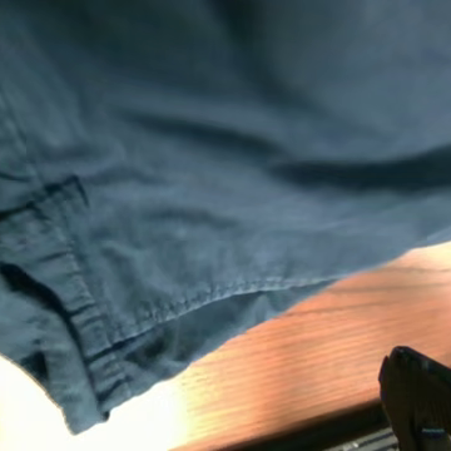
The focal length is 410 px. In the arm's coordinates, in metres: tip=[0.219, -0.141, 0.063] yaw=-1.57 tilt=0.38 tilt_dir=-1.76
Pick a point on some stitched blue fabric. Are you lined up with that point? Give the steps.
Stitched blue fabric: at (102, 171)
Where the gripper would land: (117, 226)
Offset right in the picture ≈ -0.003 m
Offset up in the picture ≈ 0.022 m
Picture right, in the arm's axes = (cos(yaw), sin(yaw)) = (cos(-1.57), sin(-1.57)) = (0.001, -1.000)
Picture up, in the arm's axes = (-sin(yaw), cos(yaw)) = (1.000, 0.001)
Move = offset right × picture right + offset up × picture up = -0.003 × (0.001, -1.000) + 0.022 × (1.000, 0.001) = (0.022, 0.003) m
Goal = tip + move = (0.219, -0.141) + (0.022, 0.003) = (0.241, -0.138) m
Distance to move = √(0.022² + 0.003²) = 0.022 m
Lined up (within 0.02 m)? 0.022 ≥ 0.02, so no
